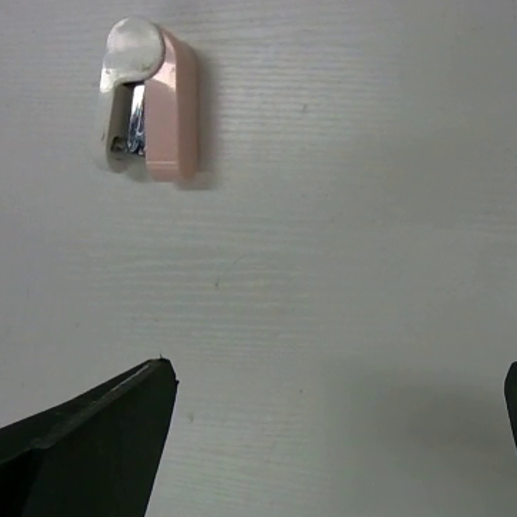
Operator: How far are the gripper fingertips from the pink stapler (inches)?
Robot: 6.3 inches
